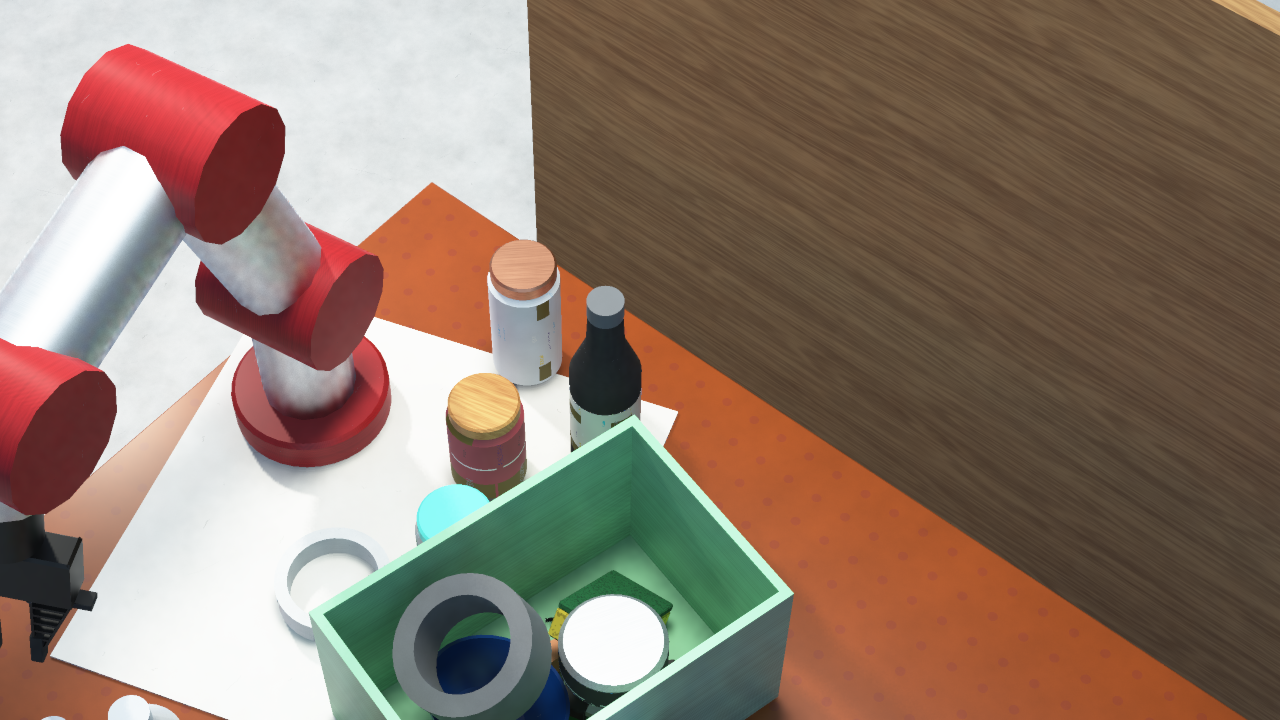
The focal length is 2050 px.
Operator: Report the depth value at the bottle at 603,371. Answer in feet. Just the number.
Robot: 5.4
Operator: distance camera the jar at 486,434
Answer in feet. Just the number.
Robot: 5.6
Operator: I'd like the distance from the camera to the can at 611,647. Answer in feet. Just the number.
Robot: 5.1
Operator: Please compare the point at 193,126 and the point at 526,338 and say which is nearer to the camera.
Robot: point at 193,126
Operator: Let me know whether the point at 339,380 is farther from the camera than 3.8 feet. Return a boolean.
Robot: true
